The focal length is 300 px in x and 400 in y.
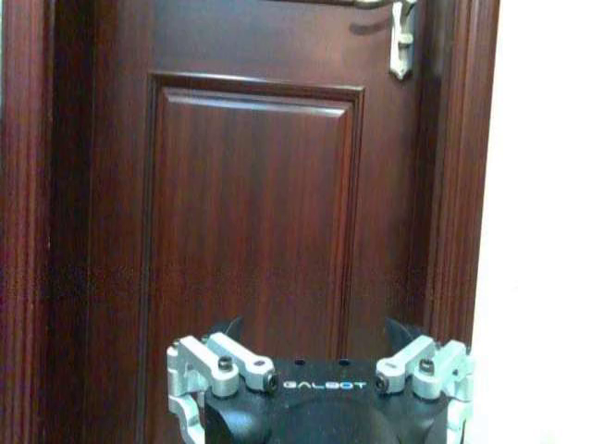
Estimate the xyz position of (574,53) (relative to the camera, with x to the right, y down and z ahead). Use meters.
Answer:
(0.456, -0.214, 0.498)

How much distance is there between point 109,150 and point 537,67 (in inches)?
32.27

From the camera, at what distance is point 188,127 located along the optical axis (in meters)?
0.625

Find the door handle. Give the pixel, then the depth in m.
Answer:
(398, 31), 0.589 m

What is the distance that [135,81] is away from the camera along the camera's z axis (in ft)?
2.046

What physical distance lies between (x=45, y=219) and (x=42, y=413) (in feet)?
0.904

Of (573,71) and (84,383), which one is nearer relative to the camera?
(573,71)

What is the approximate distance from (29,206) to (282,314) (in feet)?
1.581

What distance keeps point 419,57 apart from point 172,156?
52.8cm

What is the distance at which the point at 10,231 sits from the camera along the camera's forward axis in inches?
20.28

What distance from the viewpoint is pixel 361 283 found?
618 millimetres

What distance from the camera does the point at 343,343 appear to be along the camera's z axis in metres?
0.624

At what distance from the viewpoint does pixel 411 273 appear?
23.10 inches

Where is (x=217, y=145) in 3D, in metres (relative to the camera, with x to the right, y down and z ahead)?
(-0.175, -0.124, 0.624)

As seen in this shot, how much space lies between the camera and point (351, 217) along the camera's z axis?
24.24 inches

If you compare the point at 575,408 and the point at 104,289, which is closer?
the point at 575,408

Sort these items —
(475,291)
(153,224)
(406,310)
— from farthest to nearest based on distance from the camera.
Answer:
(153,224)
(406,310)
(475,291)

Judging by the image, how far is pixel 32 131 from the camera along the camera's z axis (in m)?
0.516
